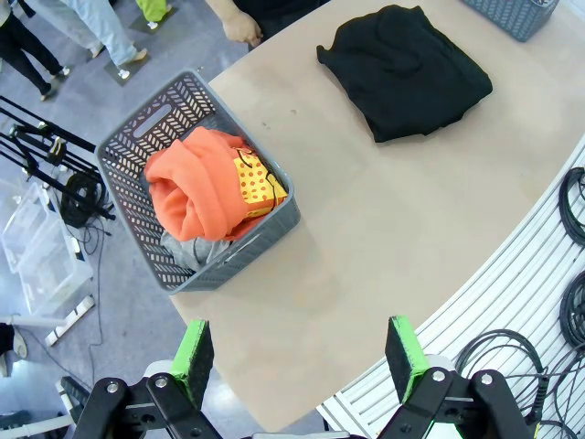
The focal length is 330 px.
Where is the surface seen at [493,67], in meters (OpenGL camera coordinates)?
(0.402, 0.306, -0.523)

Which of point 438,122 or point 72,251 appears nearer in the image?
point 438,122

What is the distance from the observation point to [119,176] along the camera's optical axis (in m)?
0.516

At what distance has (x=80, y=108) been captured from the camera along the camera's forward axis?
1.971 meters

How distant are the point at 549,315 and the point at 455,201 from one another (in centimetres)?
36.8

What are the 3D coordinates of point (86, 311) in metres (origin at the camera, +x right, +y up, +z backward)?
(-1.151, -0.509, -1.549)

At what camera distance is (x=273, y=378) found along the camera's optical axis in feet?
1.550

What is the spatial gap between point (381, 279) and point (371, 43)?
393mm

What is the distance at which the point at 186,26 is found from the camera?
1947mm

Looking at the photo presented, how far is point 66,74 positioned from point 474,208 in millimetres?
3013

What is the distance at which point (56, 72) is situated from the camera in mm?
2076

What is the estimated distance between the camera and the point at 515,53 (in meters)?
0.521

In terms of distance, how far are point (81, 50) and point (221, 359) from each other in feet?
9.673

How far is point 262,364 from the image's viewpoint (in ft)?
1.578

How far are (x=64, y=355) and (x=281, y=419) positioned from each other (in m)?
1.780

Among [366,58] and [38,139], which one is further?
[38,139]

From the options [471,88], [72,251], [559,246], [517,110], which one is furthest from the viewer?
[72,251]

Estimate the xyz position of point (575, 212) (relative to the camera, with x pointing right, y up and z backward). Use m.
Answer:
(0.648, 0.018, -0.554)

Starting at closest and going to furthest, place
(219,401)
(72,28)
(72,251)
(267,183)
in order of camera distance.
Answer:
(267,183) < (219,401) < (72,251) < (72,28)

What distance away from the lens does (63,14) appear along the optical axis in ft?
5.084

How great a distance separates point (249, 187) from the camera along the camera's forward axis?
1.384 feet

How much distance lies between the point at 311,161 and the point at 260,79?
21.2cm

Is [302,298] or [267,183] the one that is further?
[302,298]
